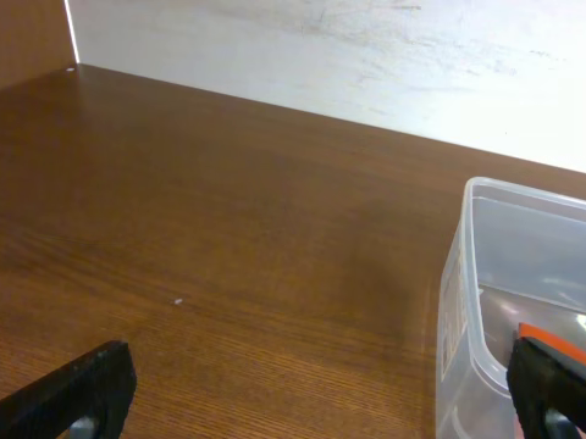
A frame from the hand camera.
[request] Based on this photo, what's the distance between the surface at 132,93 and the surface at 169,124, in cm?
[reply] 13 centimetres
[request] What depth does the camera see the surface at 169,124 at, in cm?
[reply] 55 centimetres
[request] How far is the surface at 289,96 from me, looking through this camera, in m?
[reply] 0.63 metres
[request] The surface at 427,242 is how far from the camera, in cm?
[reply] 39 centimetres
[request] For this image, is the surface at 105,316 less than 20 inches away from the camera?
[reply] yes
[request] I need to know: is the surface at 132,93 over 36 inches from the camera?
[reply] no
